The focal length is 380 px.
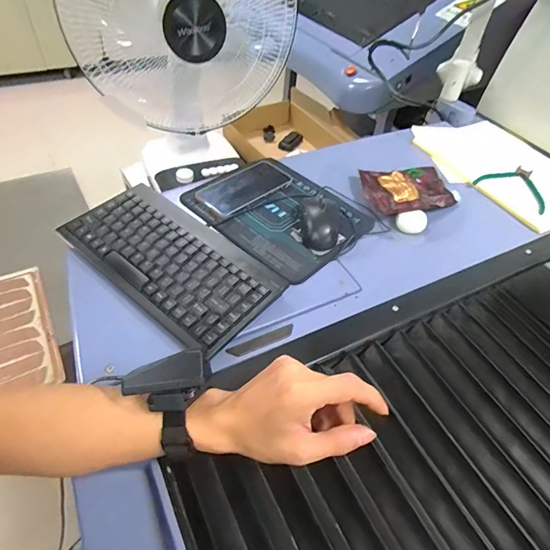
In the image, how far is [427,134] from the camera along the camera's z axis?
825mm

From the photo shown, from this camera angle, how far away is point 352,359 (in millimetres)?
451

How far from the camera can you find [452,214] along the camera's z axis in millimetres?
673

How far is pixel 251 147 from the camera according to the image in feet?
4.27

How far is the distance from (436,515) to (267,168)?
1.769 ft

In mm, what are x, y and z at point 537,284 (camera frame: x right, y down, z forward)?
(381, 13, 556)

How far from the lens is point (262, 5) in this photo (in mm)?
816

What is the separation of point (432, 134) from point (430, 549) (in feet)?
2.48

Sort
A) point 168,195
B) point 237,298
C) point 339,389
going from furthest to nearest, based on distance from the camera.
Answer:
point 168,195 → point 237,298 → point 339,389

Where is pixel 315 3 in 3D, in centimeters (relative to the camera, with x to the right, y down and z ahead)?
(18.8, -127.1, 179.3)

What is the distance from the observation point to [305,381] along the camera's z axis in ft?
0.97

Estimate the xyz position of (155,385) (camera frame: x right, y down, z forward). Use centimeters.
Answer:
(-9.7, 8.9, 31.0)

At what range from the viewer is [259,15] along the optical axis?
0.82 m

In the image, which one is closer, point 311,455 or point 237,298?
point 311,455

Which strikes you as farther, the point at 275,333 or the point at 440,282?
the point at 440,282

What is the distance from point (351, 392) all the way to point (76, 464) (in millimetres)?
238

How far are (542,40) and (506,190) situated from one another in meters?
0.35

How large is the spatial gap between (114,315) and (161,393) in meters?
0.23

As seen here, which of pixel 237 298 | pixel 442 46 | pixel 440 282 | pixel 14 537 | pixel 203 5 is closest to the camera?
pixel 237 298

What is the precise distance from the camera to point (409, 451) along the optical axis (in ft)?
1.29

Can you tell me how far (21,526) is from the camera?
41.98 inches

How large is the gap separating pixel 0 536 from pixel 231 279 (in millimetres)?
1142

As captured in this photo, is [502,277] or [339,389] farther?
[502,277]
